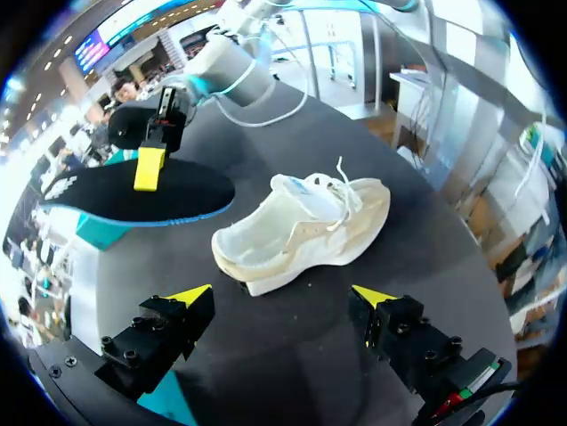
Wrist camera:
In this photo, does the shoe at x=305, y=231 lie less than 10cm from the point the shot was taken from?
nope
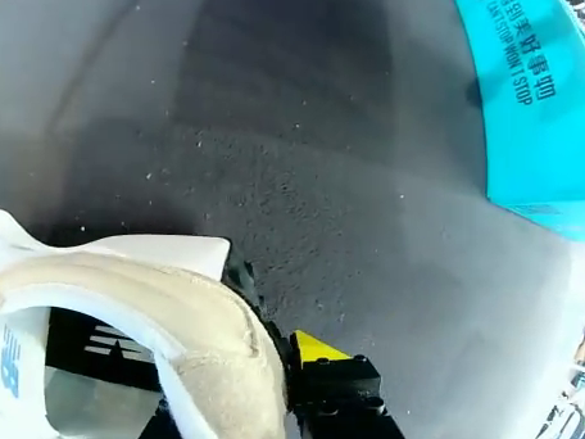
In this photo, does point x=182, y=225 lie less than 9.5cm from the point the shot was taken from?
nope
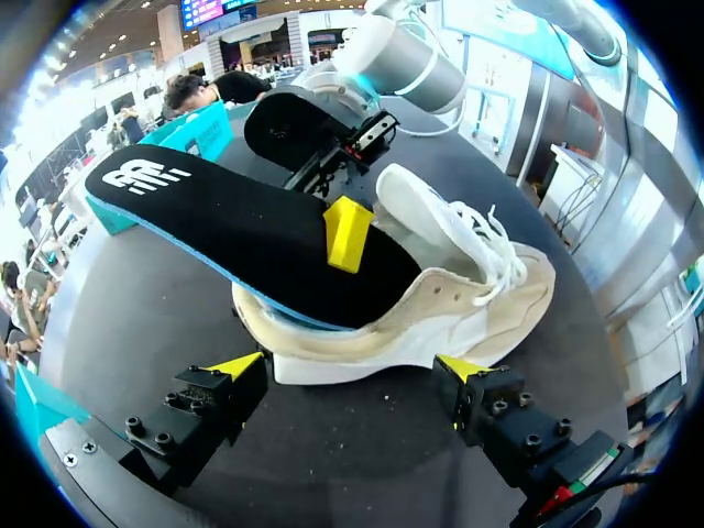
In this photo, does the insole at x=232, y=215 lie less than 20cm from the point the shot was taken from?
yep
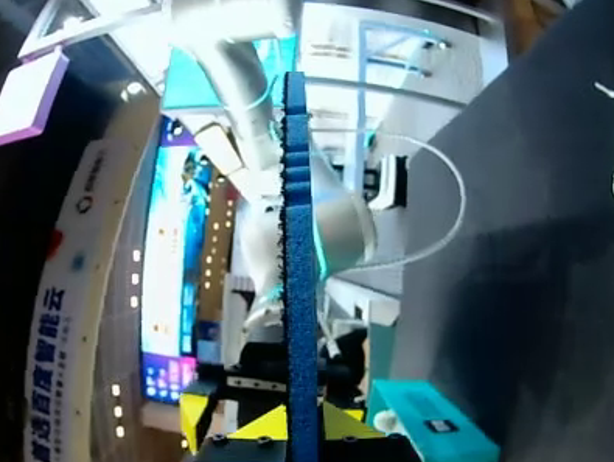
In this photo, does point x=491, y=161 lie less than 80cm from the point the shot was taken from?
yep
